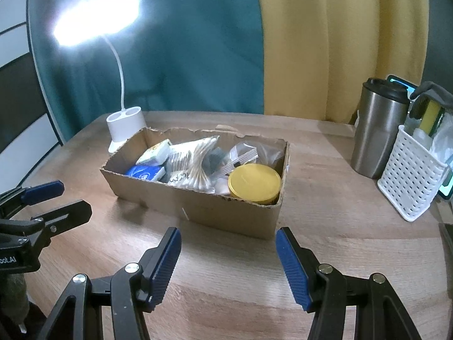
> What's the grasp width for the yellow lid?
5.6 centimeters
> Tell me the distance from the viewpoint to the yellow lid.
20.0 centimeters
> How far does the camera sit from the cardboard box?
20.2 centimeters
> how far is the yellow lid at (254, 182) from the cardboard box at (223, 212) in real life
4.5 centimeters
